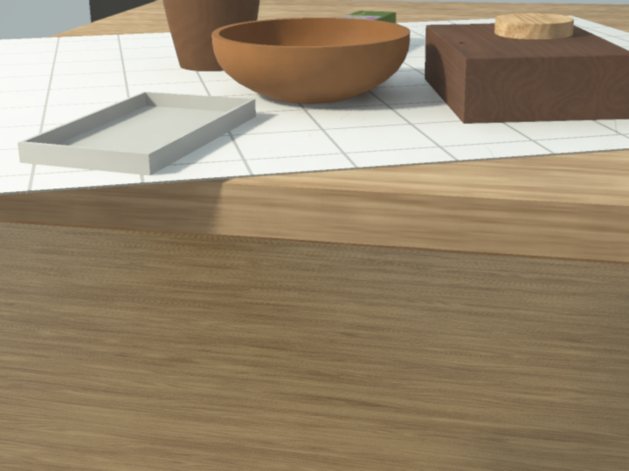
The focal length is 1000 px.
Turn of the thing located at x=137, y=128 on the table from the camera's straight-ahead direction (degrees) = 20
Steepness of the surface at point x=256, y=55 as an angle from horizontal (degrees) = 86
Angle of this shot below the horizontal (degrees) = 20
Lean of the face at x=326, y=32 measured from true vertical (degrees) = 9
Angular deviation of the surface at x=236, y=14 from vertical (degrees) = 10
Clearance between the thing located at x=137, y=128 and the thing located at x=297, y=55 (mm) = 14
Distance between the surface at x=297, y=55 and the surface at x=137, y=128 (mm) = 96
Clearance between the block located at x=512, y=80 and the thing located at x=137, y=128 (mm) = 112
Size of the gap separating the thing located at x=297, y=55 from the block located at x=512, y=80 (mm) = 17
